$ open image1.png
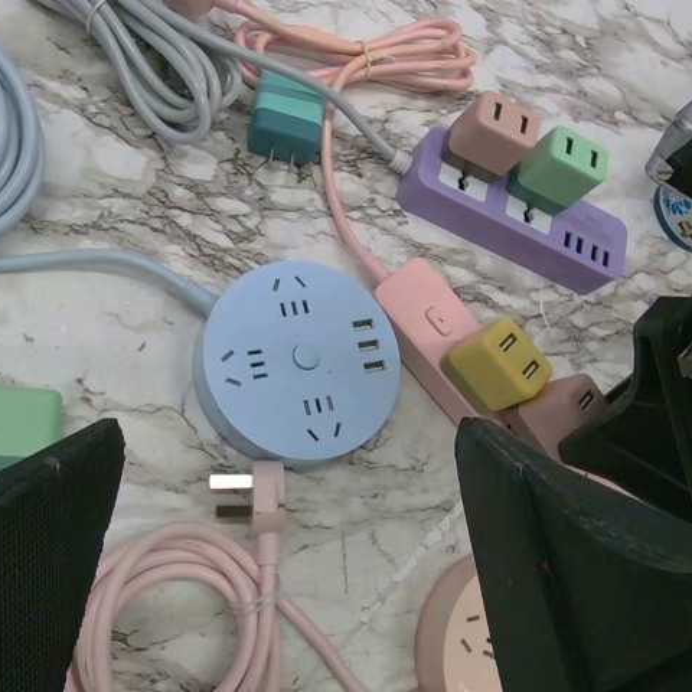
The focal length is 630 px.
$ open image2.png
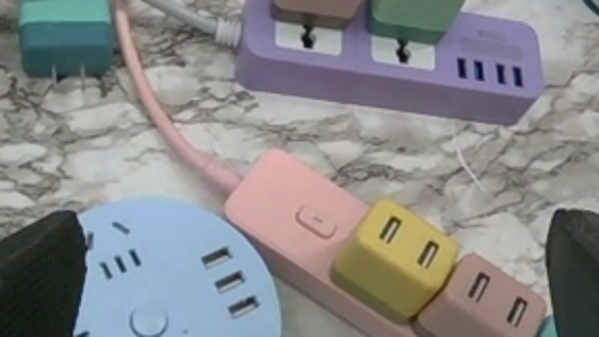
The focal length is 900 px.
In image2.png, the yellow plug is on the right.
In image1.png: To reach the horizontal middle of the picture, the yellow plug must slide left.
